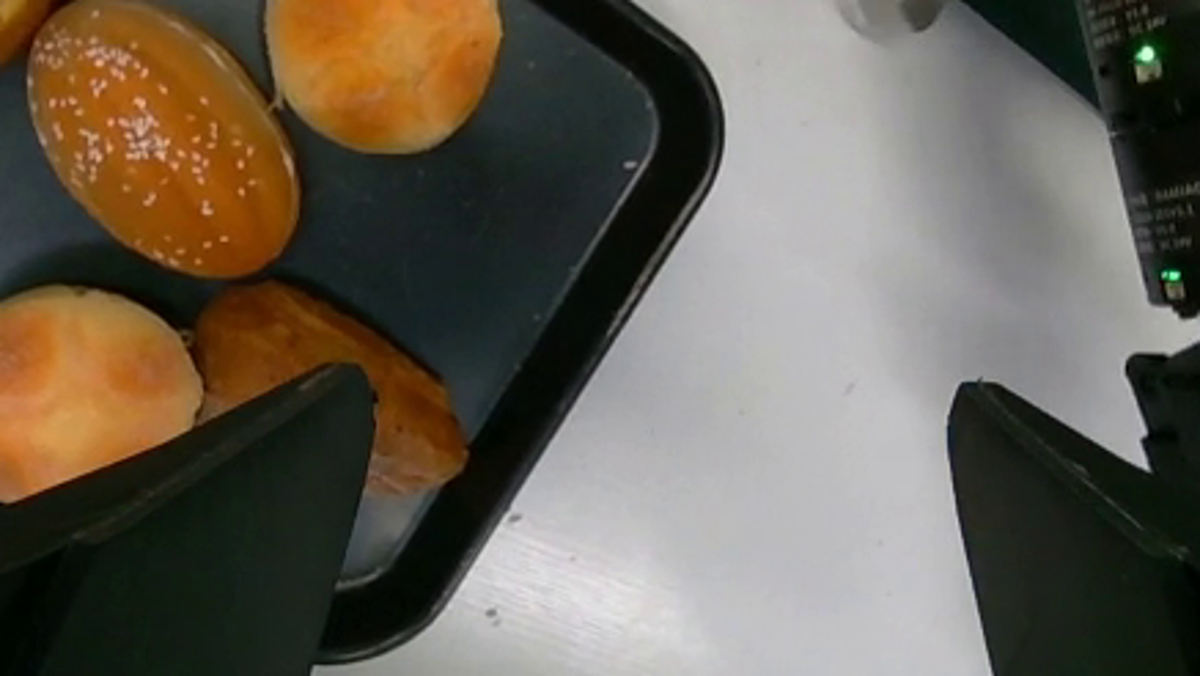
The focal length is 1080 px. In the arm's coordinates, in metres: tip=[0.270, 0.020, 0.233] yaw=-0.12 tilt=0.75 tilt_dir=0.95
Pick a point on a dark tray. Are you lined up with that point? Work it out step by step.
Dark tray: pixel (498, 251)
Spot straight below the gripper: (401, 174)
Gap right in the image ≈ 0.031 m
Gap up in the image ≈ -0.029 m
Image right, in the arm's axes = (cos(yaw), sin(yaw)) = (cos(-0.12), sin(-0.12)) = (0.993, -0.120)
Image up, in the arm's axes = (-sin(yaw), cos(yaw)) = (0.120, 0.993)
Move = gap right × image right + gap up × image up = 0.031 × (0.993, -0.120) + (-0.029) × (0.120, 0.993) = (0.027, -0.033) m
Goal = tip + move = (0.270, 0.020) + (0.027, -0.033) = (0.297, -0.013) m
Distance to move = √(0.027² + (-0.033)²) = 0.043 m
Lined up (within 0.02 m)? 0.043 ≥ 0.02, so no
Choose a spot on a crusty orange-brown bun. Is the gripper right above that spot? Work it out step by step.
Crusty orange-brown bun: pixel (383, 23)
Spot straight below the gripper: (401, 174)
Gap right in the image ≈ -0.008 m
Gap up in the image ≈ 0.047 m
Image right, in the arm's axes = (cos(yaw), sin(yaw)) = (cos(-0.12), sin(-0.12)) = (0.993, -0.120)
Image up, in the arm's axes = (-sin(yaw), cos(yaw)) = (0.120, 0.993)
Move = gap right × image right + gap up × image up = -0.008 × (0.993, -0.120) + 0.047 × (0.120, 0.993) = (-0.002, 0.048) m
Goal = tip + move = (0.270, 0.020) + (-0.002, 0.048) = (0.268, 0.068) m
Distance to move = √((-0.002)² + 0.048²) = 0.048 m
Lined up (within 0.02 m)? 0.048 ≥ 0.02, so no
